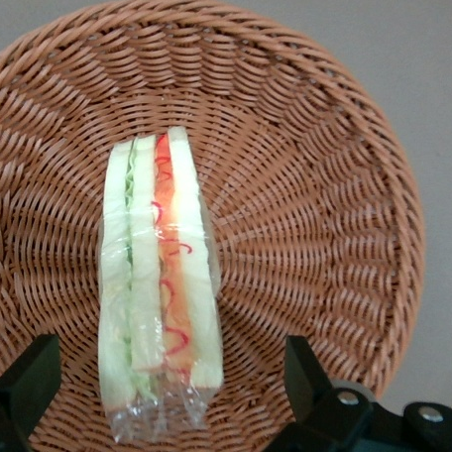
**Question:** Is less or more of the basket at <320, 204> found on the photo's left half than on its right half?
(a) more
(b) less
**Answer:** b

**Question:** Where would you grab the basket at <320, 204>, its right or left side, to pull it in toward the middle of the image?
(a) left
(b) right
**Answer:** a

